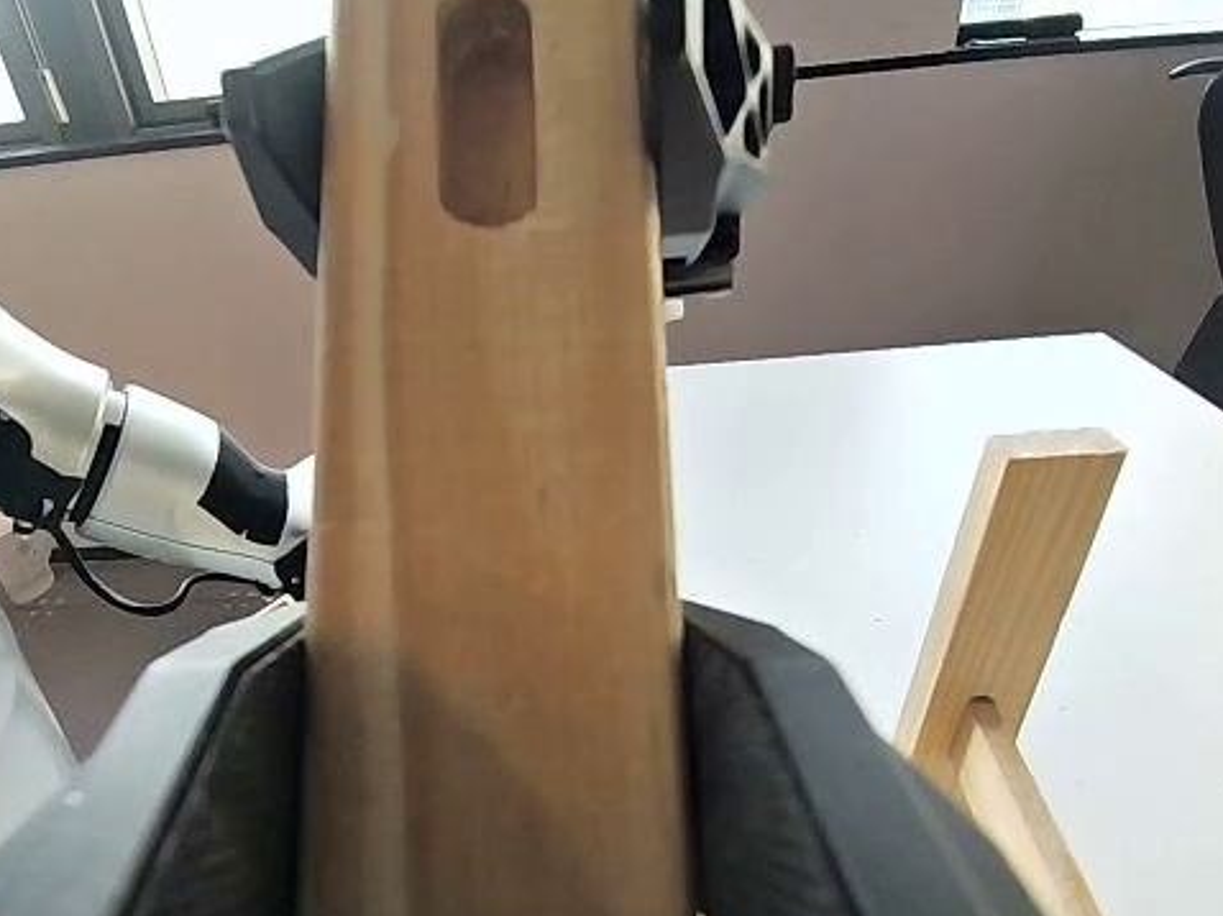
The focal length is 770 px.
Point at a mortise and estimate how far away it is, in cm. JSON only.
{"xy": [482, 142], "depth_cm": 9.4}
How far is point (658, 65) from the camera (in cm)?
9.9
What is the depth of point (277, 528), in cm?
40.4
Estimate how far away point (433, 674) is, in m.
0.082
